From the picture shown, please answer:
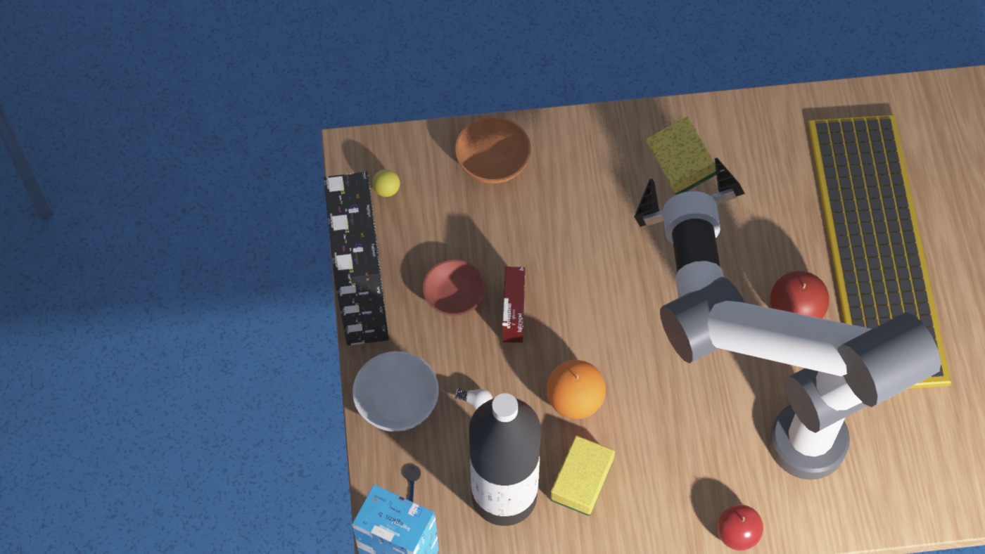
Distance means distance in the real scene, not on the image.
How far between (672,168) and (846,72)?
58.39 inches

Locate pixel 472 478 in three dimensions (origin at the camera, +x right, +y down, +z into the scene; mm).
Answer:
(-26, 258, 2230)

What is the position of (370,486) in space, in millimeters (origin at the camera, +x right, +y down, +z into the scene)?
(-164, 282, 2335)

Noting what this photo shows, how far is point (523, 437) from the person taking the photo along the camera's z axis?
2089mm

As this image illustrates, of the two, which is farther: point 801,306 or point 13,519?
point 13,519

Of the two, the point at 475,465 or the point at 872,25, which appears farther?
the point at 872,25

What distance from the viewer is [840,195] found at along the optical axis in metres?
2.51

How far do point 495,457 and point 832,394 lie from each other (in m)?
0.41

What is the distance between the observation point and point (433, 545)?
2240 millimetres

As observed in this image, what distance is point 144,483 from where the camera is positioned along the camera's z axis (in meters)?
3.27

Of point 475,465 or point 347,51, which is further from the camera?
point 347,51

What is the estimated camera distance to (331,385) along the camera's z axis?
11.031 feet

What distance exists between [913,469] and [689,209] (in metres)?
0.48

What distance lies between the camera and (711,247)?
2.21 metres

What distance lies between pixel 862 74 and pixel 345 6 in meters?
1.11

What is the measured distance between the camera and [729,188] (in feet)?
7.43

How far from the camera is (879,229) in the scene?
2.49 meters
